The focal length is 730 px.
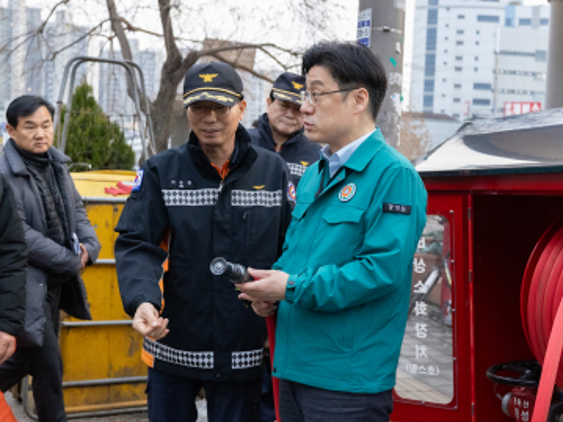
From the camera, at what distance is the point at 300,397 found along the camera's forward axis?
2.24 m

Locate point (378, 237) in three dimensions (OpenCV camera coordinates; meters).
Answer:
(0.28, 0.08, 2.08)

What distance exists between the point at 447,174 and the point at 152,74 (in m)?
14.2

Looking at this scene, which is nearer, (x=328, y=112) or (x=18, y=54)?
(x=328, y=112)

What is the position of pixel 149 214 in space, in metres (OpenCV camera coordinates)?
(-0.51, 0.01, 2.85)

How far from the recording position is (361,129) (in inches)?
89.1

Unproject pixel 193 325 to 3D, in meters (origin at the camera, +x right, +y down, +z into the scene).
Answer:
(-0.34, 0.44, 2.81)

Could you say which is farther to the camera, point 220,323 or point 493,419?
point 493,419

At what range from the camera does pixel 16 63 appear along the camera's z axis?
14499 mm

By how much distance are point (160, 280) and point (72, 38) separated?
13316mm

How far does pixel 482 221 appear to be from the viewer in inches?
129

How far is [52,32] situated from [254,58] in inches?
150

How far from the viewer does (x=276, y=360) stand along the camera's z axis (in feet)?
7.50

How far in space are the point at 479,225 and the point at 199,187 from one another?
129 cm

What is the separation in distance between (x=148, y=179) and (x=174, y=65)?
10.6m

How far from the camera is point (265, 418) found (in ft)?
13.6

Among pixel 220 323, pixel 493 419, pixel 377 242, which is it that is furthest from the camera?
pixel 493 419

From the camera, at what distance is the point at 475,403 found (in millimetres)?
3260

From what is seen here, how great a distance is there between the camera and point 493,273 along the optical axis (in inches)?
131

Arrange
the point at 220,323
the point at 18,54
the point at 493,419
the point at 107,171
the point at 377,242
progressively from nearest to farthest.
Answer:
1. the point at 377,242
2. the point at 220,323
3. the point at 493,419
4. the point at 107,171
5. the point at 18,54

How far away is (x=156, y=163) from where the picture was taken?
2.86 meters

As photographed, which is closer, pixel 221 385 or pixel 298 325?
pixel 298 325

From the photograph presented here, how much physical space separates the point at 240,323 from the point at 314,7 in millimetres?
10686
